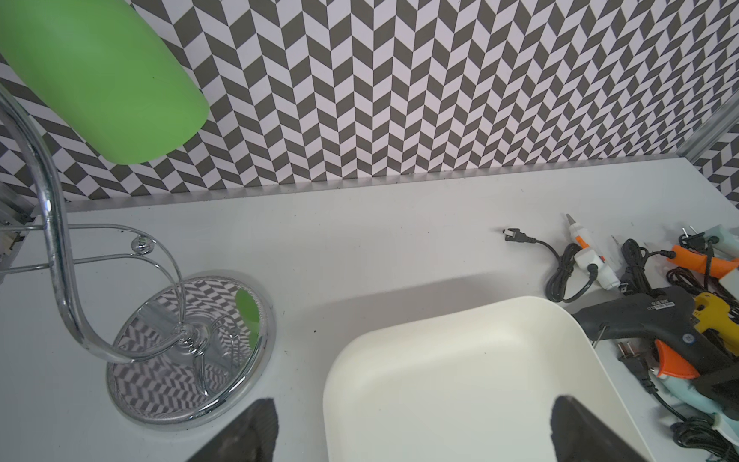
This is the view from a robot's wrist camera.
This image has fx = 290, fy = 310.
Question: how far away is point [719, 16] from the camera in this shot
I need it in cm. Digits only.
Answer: 37.7

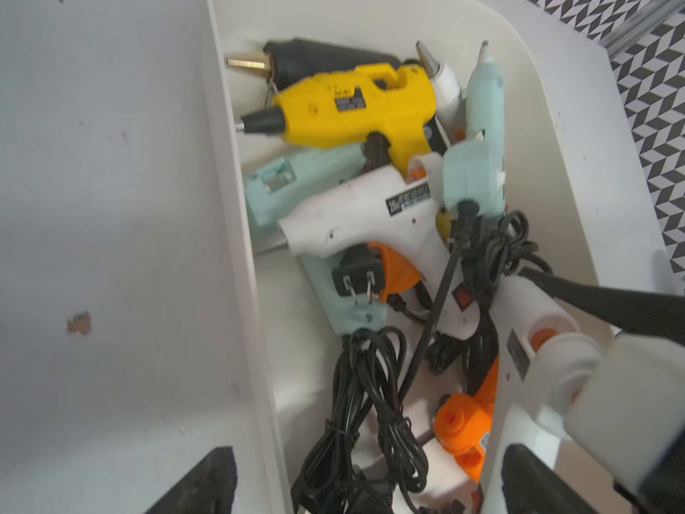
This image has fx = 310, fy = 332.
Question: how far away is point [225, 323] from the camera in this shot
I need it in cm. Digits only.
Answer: 17.2

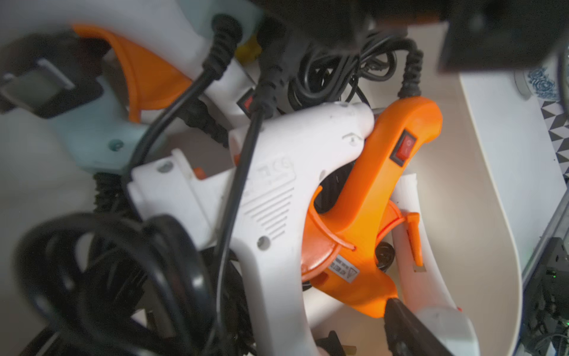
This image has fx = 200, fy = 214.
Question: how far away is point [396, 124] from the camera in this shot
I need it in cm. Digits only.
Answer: 9.4

